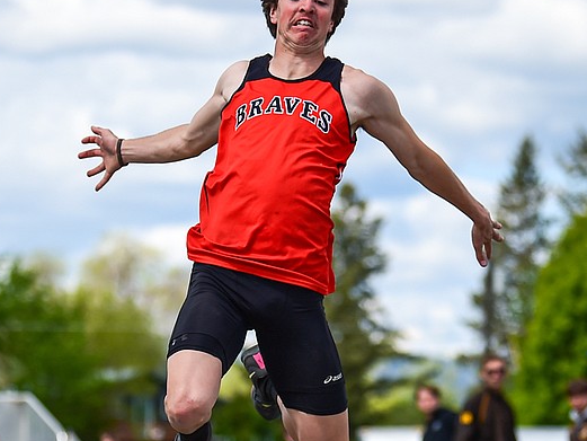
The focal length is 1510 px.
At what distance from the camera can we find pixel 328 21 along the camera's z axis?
21.5ft

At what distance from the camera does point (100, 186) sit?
7.00 metres

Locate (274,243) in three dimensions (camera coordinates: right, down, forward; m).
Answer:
(-0.08, 0.09, 6.22)

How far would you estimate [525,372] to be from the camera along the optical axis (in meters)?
63.6

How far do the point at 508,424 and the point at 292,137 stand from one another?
9175mm

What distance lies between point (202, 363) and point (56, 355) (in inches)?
2911

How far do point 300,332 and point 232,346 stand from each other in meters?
0.33

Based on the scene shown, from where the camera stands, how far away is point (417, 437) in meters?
35.1

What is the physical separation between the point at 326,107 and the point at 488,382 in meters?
9.00

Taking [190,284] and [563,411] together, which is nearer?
[190,284]

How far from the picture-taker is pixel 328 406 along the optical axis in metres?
6.36

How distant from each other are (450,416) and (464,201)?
982 cm

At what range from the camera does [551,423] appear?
61.6 metres

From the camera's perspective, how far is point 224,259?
20.5ft

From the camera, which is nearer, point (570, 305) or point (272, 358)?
point (272, 358)

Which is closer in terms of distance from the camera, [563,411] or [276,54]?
[276,54]

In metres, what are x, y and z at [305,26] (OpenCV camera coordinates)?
(0.05, -0.82, 6.44)

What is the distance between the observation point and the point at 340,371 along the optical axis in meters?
6.65

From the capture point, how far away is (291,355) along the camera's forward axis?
6.33 meters

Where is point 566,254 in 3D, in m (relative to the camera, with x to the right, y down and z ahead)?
(11.72, 1.47, 65.77)

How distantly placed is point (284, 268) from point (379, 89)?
34.7 inches
